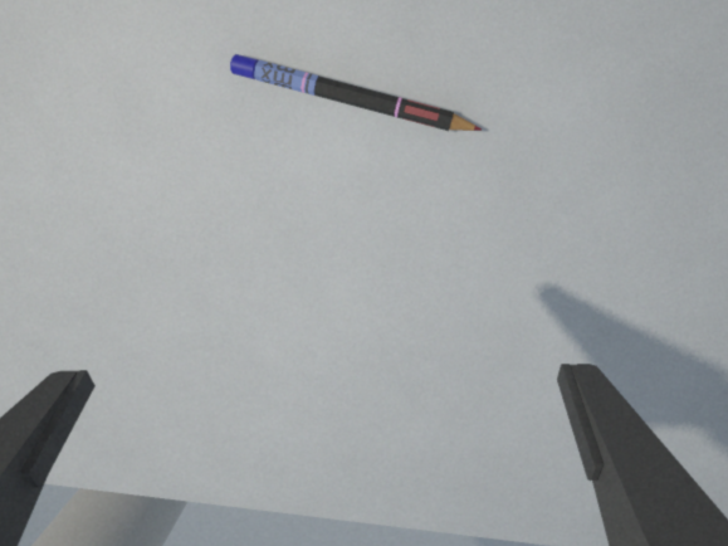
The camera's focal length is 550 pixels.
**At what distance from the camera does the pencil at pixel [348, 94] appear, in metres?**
Its depth is about 0.267 m.

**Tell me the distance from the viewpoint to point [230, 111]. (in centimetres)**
Depth: 28.8 cm.

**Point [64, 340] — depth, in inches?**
Approximately 14.1 in.

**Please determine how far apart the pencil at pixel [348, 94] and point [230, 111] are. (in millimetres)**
Close to 65 mm.

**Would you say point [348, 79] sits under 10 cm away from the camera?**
no

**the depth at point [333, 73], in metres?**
Its depth is about 0.274 m.

